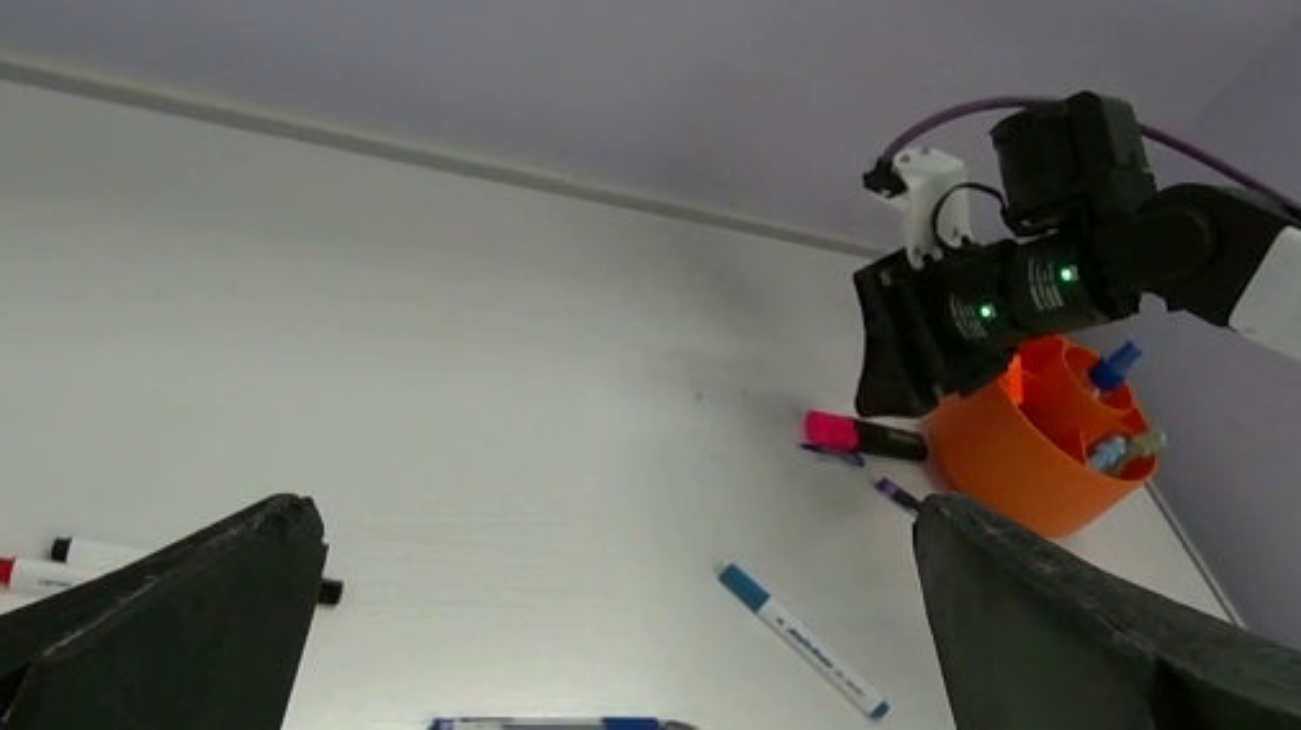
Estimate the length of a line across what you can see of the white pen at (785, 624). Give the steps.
Actual span ≈ 12.2 cm
Opposite edges: (724, 569), (884, 714)
Span in the image = √((884 − 724)² + (714 − 569)²) = 216 px
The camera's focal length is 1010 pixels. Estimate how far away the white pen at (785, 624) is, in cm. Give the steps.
Distance from the camera = focal length × actual span ÷ span in the image = 1010 × 12.2 ÷ 216 = 57.0 cm
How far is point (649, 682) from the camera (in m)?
0.519
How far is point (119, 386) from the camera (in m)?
0.491
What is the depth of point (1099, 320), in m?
0.537
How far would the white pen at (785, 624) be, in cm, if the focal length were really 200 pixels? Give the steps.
Distance from the camera = focal length × actual span ÷ span in the image = 200 × 12.2 ÷ 216 = 11.3 cm
